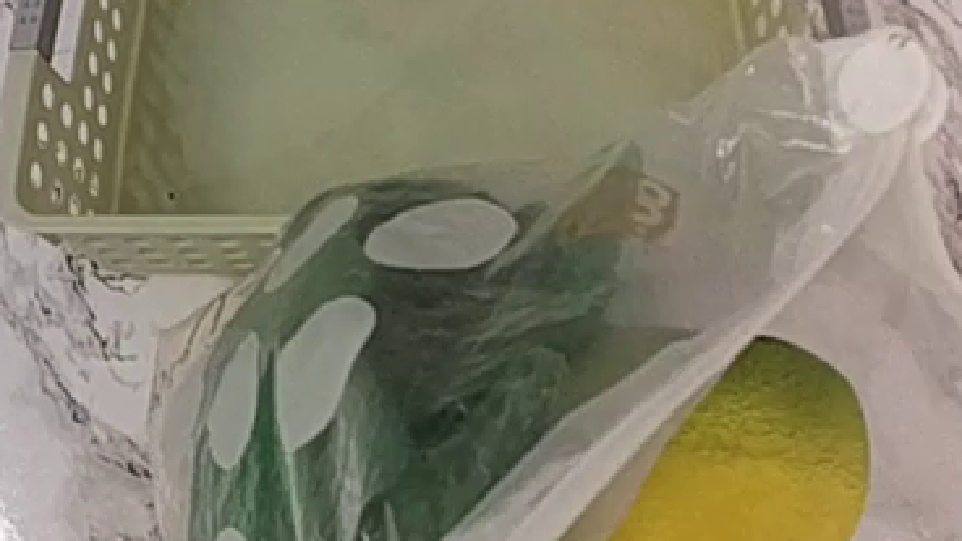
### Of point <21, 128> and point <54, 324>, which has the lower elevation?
Point <54, 324>

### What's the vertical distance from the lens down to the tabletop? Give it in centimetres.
About 33 cm

